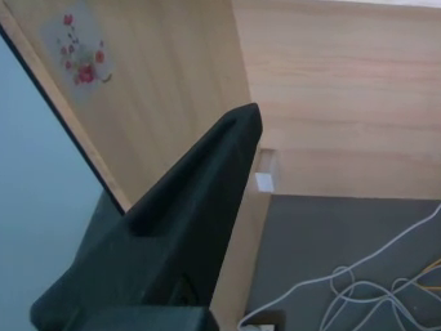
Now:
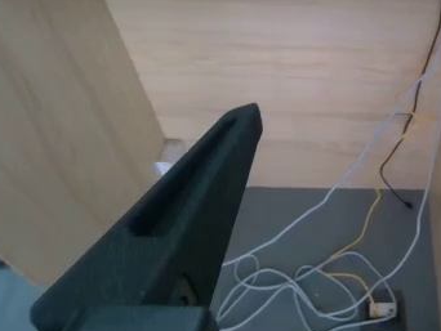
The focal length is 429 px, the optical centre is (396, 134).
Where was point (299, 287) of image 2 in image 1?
[398, 301]
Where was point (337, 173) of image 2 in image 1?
[424, 185]
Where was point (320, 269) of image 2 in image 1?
[415, 282]
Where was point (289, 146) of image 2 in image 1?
[383, 158]
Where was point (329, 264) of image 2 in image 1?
[423, 277]
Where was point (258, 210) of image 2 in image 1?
[345, 222]
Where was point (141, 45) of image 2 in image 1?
[260, 58]
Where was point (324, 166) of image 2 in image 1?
[413, 178]
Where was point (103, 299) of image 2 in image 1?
on the gripper
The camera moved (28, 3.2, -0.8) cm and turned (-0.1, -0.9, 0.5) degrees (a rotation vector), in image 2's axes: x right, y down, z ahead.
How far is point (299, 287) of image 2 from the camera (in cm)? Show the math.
Match in image 1: (398, 301)
Lens distortion: small
With the camera's turn undone = (398, 301) rotated by (0.1, 0.9, -0.5) degrees = (406, 300)
Shift in x = 406 - 299 = 107 px
Pixels from centre = 406 - 396 = 10 px
Depth = (focal length × move right - pixels from centre × move ahead) / shift = (429 × 28 - 10 × (-0.8)) / 107 = (12012 - (-8)) / 107 = 12020 / 107 = 112.3 cm
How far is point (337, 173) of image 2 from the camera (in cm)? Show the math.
Match in image 1: (424, 185)
Lens distortion: small
With the camera's turn undone = (424, 185) rotated by (0.1, 0.9, -0.5) degrees = (431, 184)
Shift in x = 431 - 337 = 94 px
Pixels from centre = 431 - 396 = 35 px
Depth = (focal length × move right - pixels from centre × move ahead) / shift = (429 × 28 - 35 × (-0.8)) / 94 = (12012 - (-28)) / 94 = 12040 / 94 = 128.1 cm
